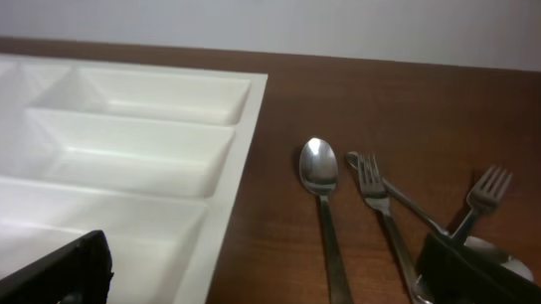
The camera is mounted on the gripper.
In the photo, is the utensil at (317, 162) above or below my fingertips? above
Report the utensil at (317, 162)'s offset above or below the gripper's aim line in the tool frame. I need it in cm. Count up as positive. -9.8
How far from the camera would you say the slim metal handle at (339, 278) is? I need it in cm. 25.5
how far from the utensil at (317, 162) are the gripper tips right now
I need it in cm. 24.5
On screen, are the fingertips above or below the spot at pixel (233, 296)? above
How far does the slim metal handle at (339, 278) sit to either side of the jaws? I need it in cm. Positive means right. 5.9
